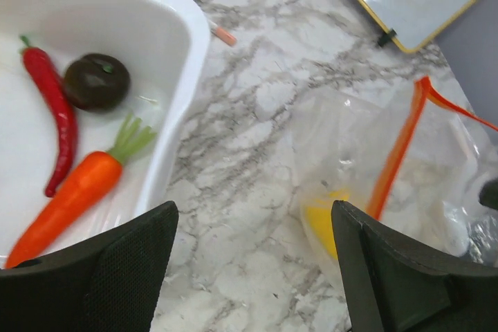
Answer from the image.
the red chili offset left or right of the fingertips (inches; use signs: + is right) = -9.2
fingertips → the white tub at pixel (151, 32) (inches) = 8.7
forward reach from the fingertips to the red chili (inches) = 8.1
